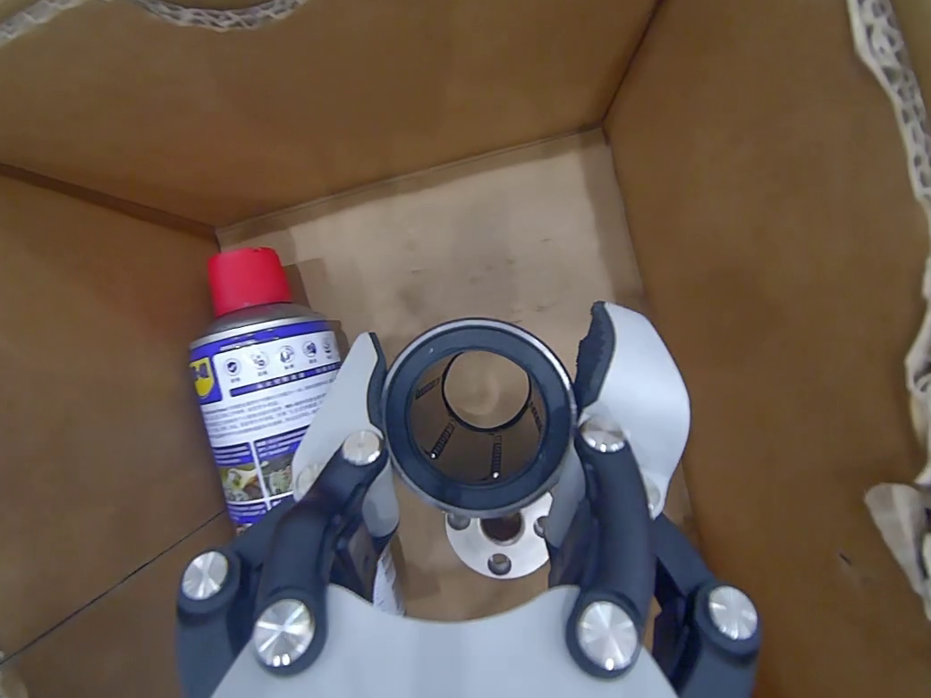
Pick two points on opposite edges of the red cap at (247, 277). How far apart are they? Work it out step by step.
True span ~ 2.6 cm
Edges: (241, 249), (253, 305)
Span in pixels = sqrt((253 - 241)**2 + (305 - 249)**2) = 57 px
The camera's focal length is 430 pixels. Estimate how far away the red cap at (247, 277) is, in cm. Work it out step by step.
Depth = focal length * true span / span in pixels = 430 * 2.6 / 57 = 19.6 cm
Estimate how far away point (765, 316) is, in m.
0.119
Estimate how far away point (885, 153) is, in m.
0.070
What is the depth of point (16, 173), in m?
0.131
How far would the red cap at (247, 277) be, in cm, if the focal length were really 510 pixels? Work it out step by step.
Depth = focal length * true span / span in pixels = 510 * 2.6 / 57 = 23.3 cm
